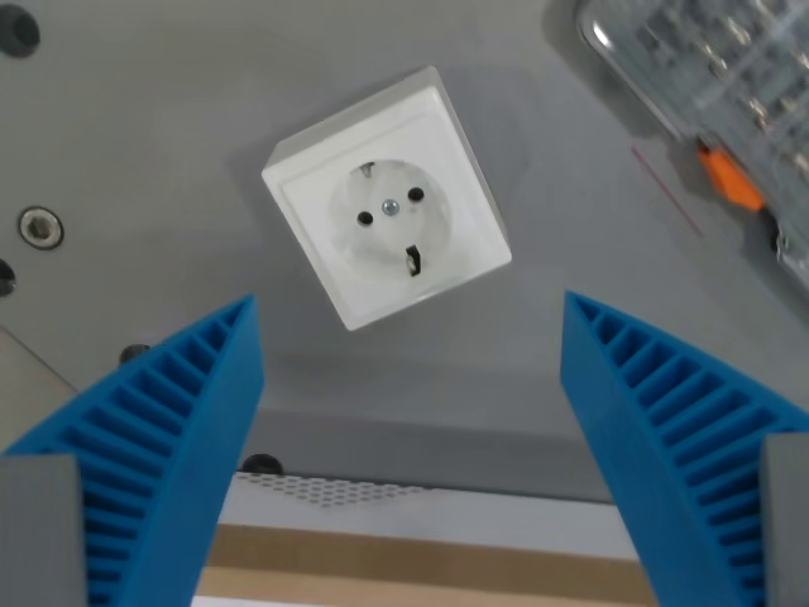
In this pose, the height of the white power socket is 2.0 inches.
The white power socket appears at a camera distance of 10.2 inches.
